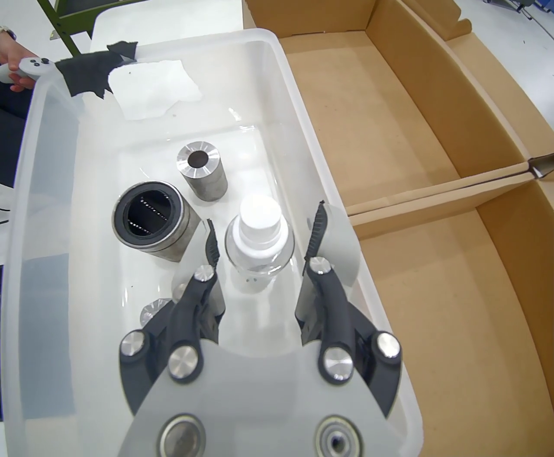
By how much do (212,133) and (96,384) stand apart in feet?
0.895

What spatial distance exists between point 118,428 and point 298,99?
0.978 ft

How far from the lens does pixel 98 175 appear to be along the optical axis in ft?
0.725

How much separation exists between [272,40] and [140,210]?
0.174m

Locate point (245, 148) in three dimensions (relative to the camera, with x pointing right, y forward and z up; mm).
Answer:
(-30, 244, 84)

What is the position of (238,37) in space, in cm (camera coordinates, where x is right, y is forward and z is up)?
(-2.7, 16.4, 15.1)

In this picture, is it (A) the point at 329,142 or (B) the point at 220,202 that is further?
(A) the point at 329,142

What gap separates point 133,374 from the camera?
5.8 centimetres

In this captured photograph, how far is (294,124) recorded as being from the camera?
147 mm

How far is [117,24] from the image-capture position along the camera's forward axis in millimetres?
315

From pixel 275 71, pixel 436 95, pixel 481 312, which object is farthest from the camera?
pixel 436 95

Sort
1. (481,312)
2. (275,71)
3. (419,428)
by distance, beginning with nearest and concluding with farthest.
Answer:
1. (419,428)
2. (275,71)
3. (481,312)

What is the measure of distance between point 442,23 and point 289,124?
437 mm

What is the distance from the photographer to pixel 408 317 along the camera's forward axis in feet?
0.618

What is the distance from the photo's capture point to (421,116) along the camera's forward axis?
26.6cm

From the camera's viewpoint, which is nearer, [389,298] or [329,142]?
[389,298]

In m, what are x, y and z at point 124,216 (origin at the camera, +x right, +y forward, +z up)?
(-0.104, 0.145, 0.003)

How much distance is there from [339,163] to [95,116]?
0.836 feet

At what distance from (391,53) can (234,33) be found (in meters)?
0.259

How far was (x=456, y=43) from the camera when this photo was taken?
13.71 inches

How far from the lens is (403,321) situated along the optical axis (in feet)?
0.614

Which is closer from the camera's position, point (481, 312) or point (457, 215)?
point (481, 312)

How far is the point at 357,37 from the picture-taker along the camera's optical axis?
0.313 metres
